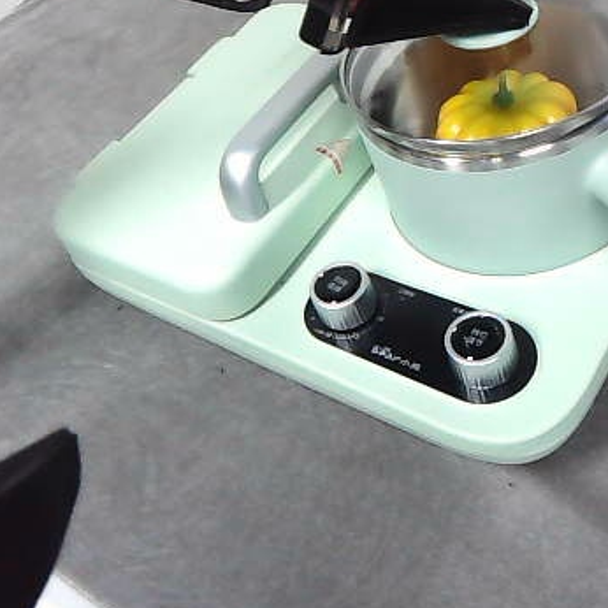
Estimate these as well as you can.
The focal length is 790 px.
the yellow pumpkin located at [510, 102] lateral offset relative to the gripper (inches): right 3.0
remaining fingertip advance to the yellow pumpkin located at [510, 102] (inches): 12.9
